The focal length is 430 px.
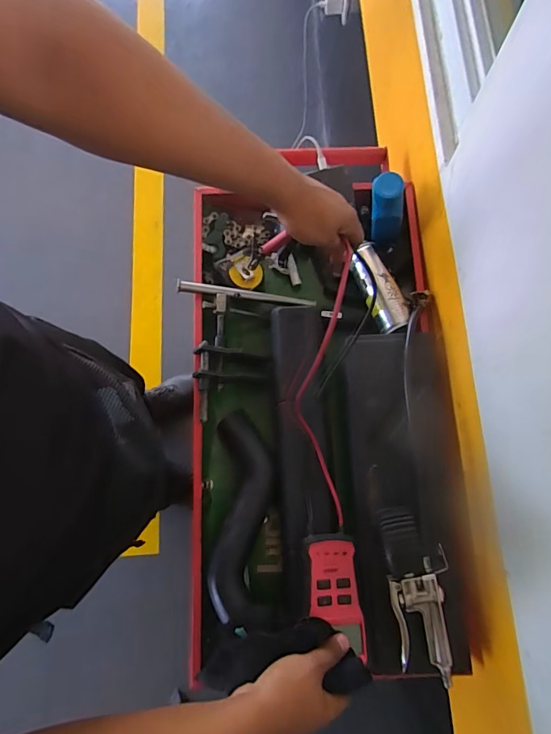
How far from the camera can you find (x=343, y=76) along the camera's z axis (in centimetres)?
158.5

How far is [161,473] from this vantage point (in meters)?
1.176

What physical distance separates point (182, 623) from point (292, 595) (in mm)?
557

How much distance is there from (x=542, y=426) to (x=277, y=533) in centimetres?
40.3

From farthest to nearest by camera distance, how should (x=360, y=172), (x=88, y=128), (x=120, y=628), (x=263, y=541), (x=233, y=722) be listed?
1. (x=120, y=628)
2. (x=360, y=172)
3. (x=263, y=541)
4. (x=233, y=722)
5. (x=88, y=128)

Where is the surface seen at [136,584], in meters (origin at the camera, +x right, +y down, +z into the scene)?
(-0.339, 0.533, 1.037)

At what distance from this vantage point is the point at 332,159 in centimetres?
71.0

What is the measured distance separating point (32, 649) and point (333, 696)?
0.819 metres

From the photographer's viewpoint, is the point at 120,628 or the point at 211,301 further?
the point at 120,628

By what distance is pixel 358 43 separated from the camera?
1469mm

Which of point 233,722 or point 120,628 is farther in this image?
point 120,628

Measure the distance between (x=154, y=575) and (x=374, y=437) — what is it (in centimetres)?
76.3

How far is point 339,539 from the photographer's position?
1.716 ft

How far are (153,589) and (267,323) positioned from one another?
734 millimetres

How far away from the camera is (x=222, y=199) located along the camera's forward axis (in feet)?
2.312

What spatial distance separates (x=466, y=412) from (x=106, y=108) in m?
0.491

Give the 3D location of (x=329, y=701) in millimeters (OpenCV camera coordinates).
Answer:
(57, 350, 435)

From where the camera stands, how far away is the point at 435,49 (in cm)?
60.8

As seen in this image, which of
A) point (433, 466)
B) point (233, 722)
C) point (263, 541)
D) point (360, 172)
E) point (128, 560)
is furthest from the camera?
point (128, 560)

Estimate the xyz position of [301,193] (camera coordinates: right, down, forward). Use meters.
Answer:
(0.027, -0.180, 0.454)

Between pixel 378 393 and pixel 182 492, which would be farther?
pixel 182 492

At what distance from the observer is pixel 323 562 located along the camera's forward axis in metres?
0.505

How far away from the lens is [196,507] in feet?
1.907
